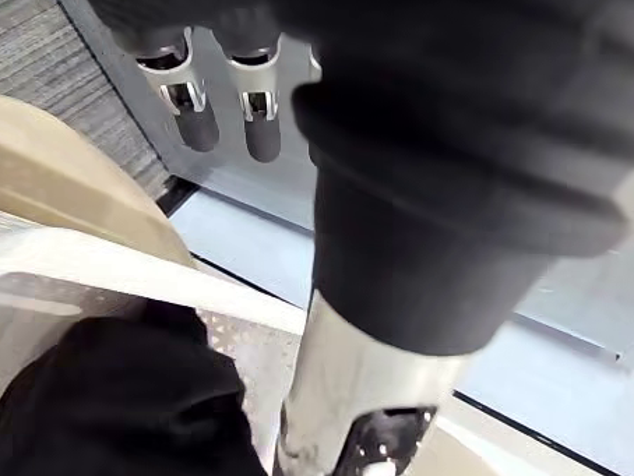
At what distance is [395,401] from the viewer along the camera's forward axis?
0.283ft

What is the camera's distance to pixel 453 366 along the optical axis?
0.081 metres

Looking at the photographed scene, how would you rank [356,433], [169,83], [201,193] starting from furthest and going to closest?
[201,193], [169,83], [356,433]

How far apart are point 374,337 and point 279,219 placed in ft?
2.189

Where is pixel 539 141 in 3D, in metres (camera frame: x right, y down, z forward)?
(0.026, -0.011, 0.048)

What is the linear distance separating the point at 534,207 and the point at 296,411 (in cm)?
7.4

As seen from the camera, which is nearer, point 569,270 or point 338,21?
point 338,21

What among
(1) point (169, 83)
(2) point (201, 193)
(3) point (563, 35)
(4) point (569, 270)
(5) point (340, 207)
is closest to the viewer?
(3) point (563, 35)

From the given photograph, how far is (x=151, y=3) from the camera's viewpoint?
0.069 meters

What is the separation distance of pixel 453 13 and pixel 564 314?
1.672 ft

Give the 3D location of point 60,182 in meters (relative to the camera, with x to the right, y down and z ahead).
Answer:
(-0.155, -0.034, 0.251)

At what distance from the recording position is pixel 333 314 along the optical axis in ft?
0.265

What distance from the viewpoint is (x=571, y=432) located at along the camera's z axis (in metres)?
0.448

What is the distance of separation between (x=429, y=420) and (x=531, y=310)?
0.462m

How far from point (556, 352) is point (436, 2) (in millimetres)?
546

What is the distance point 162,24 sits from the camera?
7.4 centimetres

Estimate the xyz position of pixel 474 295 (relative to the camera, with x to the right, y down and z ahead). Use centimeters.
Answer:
(2.5, 0.9, 6.7)

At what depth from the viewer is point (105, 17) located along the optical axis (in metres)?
0.079

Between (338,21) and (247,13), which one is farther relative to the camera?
(247,13)

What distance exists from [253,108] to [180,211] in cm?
68.5

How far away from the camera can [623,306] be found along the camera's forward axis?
40.0 centimetres

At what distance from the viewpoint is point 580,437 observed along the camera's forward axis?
0.443 meters
